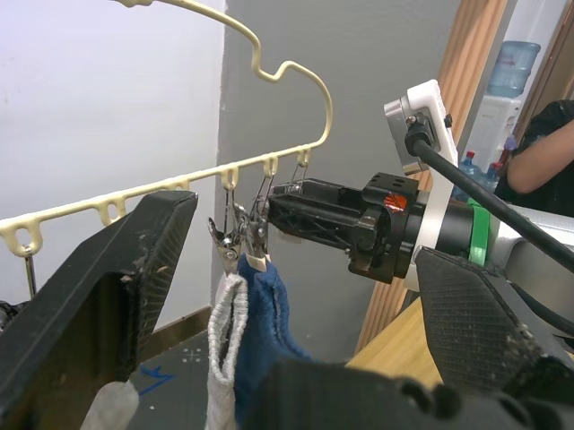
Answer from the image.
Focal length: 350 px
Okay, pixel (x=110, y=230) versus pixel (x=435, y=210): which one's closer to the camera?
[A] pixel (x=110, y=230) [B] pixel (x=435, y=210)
A
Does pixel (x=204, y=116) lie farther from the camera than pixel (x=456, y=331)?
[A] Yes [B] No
A
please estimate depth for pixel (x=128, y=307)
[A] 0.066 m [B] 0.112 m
A
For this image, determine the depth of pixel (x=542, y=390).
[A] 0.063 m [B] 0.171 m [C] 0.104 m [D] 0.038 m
A
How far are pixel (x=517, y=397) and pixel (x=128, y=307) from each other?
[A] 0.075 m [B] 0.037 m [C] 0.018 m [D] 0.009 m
A
